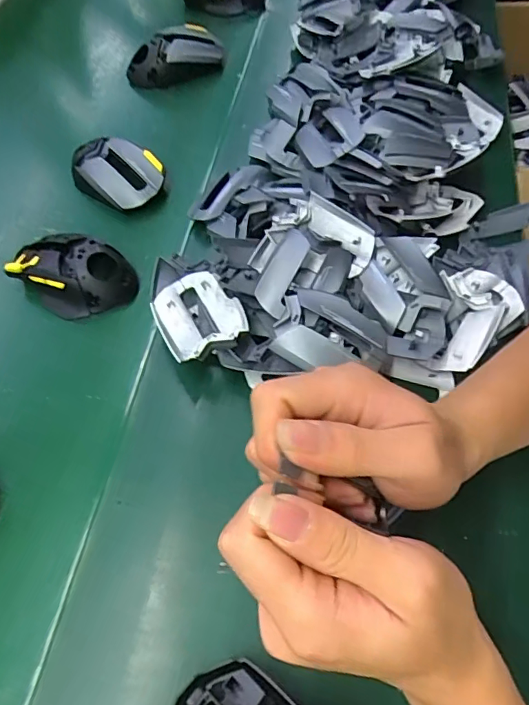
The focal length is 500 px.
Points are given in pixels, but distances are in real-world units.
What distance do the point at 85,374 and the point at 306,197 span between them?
0.771 ft

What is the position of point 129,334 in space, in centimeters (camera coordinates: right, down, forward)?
(-11.2, -1.5, 41.1)

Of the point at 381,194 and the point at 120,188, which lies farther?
the point at 120,188

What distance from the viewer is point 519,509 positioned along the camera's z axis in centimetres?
47.9

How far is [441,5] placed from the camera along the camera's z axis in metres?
0.586

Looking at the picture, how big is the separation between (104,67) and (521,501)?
2.257 feet

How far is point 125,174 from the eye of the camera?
0.478 meters

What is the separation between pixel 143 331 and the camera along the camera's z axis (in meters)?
0.409

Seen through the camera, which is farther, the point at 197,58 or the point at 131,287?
the point at 197,58

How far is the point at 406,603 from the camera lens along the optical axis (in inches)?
6.96

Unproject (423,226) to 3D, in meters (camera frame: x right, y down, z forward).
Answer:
(0.137, -0.108, 0.428)

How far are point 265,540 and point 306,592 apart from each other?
2.3 cm

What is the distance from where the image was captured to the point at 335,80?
53.6 cm

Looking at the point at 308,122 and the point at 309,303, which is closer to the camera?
the point at 309,303

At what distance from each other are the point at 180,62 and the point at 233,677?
23.90 inches

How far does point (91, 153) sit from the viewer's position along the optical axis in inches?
19.28

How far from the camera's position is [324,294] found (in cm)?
36.2

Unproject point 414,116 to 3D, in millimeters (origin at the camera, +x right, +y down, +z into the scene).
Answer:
(143, -225, 474)

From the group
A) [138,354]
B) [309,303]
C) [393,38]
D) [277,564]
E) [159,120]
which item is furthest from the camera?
[159,120]

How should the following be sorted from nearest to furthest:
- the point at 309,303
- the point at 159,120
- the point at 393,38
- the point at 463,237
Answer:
1. the point at 309,303
2. the point at 463,237
3. the point at 393,38
4. the point at 159,120

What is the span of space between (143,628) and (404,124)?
0.457 metres

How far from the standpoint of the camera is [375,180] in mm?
431

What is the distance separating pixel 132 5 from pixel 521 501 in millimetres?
1573
